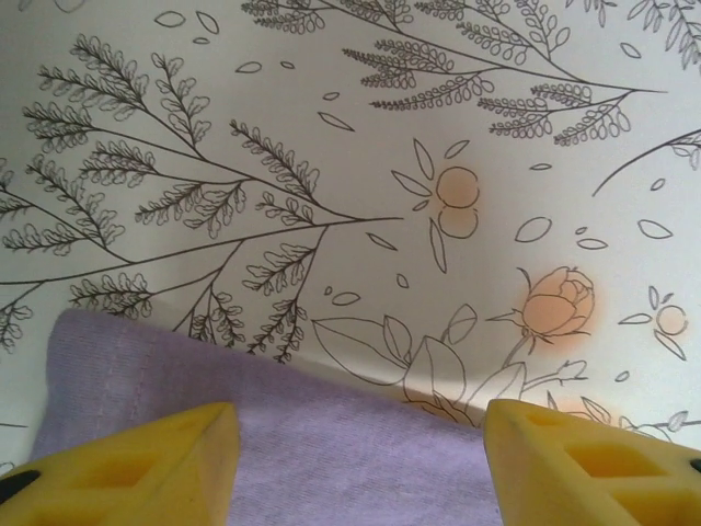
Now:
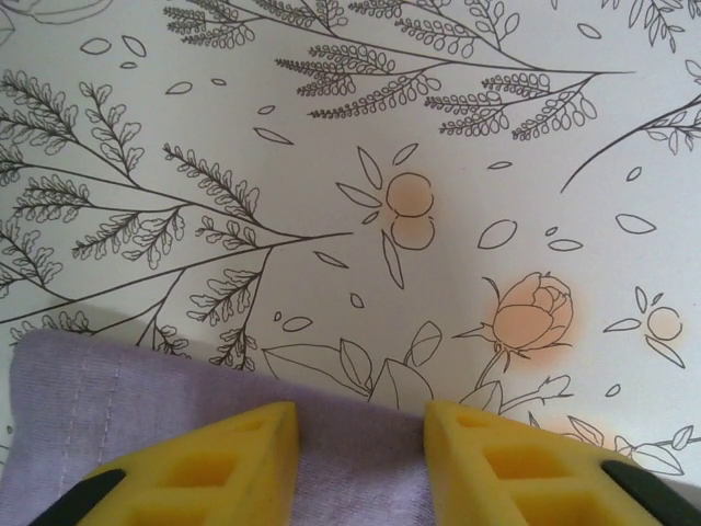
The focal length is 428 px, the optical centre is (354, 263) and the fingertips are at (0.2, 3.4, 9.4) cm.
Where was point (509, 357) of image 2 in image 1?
[535, 341]
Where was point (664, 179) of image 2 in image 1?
[683, 191]
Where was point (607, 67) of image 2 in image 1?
[643, 85]
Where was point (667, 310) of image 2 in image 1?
[675, 309]
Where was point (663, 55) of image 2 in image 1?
[693, 79]
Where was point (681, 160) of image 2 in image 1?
[699, 175]
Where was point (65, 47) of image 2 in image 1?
[139, 17]
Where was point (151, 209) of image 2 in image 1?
[214, 181]
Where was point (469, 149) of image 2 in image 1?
[514, 150]
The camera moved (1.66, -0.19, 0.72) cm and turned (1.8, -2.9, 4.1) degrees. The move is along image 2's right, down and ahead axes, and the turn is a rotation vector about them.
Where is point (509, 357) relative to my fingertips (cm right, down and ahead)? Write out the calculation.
Match in image 1: (535, 341)
Lens distortion: small
Without the rotation = (535, 341) rotated by (-1.8, 2.9, -4.1) degrees = (568, 343)
Disparity in x = 568 - 509 = 59 px
Pixels from centre = 568 - 354 = 214 px
Depth = (focal length * move right - pixels from centre * move ahead) / disparity = (428 * 1.66 - 214 * 0.72) / 59 = (710.48 - 154.08) / 59 = 556.4 / 59 = 9.4 cm
Right of the camera = (x - centre x) * depth / focal length = (509 - 354) * 9.4 / 428 = 3.4 cm
Down from the camera = (y - centre y) * depth / focal length = (357 - 263) * 9.4 / 428 = 2.1 cm
From the fingertips = (right, down, depth) - fingertips = (3.4, 2.1, 9.4) - (0.2, 3.4, 9.4) = (3.2, -1.3, 0.0) cm
If I closed now, would that point be between the fingertips? maybe
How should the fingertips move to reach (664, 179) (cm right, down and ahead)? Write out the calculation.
Match in image 1: (683, 191)
Lens distortion: small
Without the rotation = (683, 191) rotated by (-1.8, 2.9, -4.1) degrees = (711, 177)
Disparity in x = 711 - 664 = 47 px
Pixels from centre = 711 - 354 = 357 px
Depth = (focal length * move right - pixels from centre * move ahead) / disparity = (428 * 1.66 - 357 * 0.72) / 47 = (710.48 - 257.04) / 47 = 453.44 / 47 = 9.6 cm
Right of the camera = (x - centre x) * depth / focal length = (664 - 354) * 9.6 / 428 = 7.0 cm
Down from the camera = (y - centre y) * depth / focal length = (179 - 263) * 9.6 / 428 = -1.9 cm
From the fingertips = (right, down, depth) - fingertips = (7.0, -1.9, 9.6) - (0.2, 3.4, 9.4) = (6.8, -5.3, 0.2) cm
If I closed now, would that point be between the fingertips? no
